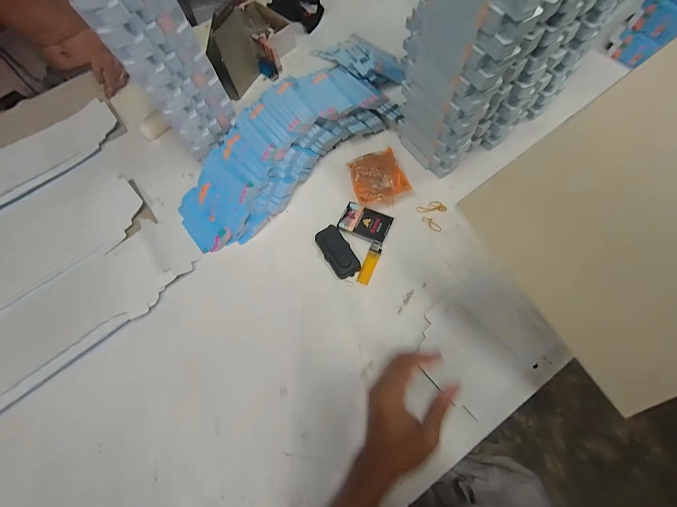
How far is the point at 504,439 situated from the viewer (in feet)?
3.121

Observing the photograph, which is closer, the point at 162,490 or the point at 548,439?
the point at 162,490

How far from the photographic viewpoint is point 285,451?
1.528 feet

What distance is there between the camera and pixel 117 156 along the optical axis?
685 millimetres

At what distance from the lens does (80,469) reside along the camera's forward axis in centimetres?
47.3

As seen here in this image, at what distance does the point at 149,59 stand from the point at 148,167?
273 millimetres

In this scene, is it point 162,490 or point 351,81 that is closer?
point 162,490

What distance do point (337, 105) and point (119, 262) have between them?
0.536m

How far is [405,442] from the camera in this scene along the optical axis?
11.93 inches

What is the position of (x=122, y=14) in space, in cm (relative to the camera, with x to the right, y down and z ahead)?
(-29.8, -33.2, 41.0)

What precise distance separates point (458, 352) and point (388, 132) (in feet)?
1.602

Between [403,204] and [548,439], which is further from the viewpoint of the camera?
[548,439]

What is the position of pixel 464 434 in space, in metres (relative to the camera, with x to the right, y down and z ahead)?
(0.188, 0.271, 0.444)

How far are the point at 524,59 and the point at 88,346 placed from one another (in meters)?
0.865

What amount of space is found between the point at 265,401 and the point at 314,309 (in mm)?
170

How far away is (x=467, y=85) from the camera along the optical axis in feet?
1.402

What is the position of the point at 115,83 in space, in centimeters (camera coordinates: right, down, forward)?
(-57.5, -44.0, 76.7)

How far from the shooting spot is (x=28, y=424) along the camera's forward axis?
495mm

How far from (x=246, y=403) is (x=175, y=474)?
144 millimetres

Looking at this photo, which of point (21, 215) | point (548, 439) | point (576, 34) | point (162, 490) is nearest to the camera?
point (162, 490)

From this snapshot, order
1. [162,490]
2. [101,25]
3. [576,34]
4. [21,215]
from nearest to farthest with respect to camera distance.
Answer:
[101,25], [162,490], [576,34], [21,215]

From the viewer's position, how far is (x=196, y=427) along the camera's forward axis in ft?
1.585

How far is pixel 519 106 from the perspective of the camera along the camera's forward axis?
0.550 metres
